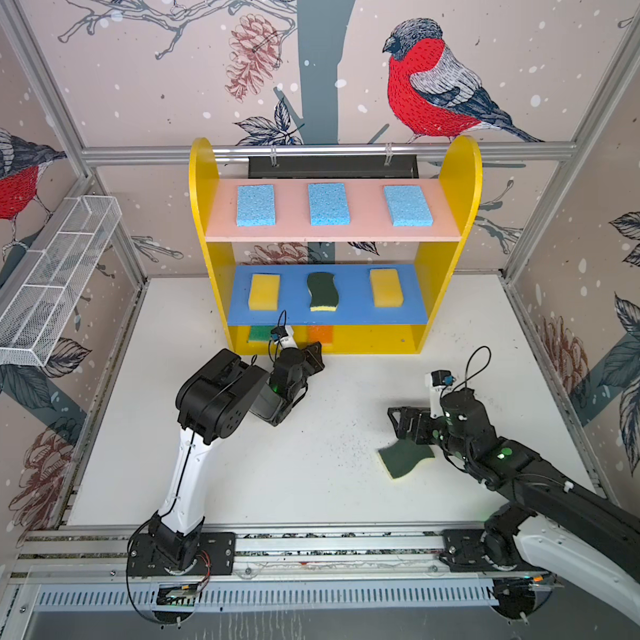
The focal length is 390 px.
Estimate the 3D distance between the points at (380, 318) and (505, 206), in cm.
50.6
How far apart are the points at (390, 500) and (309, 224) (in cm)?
60.0
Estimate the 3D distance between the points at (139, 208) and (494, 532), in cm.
111.5
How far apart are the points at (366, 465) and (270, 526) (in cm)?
23.8
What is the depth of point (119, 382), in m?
1.005
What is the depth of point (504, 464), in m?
0.600
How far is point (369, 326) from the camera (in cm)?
108.8
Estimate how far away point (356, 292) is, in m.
0.978
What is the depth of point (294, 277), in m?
1.018
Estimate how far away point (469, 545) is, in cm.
74.8
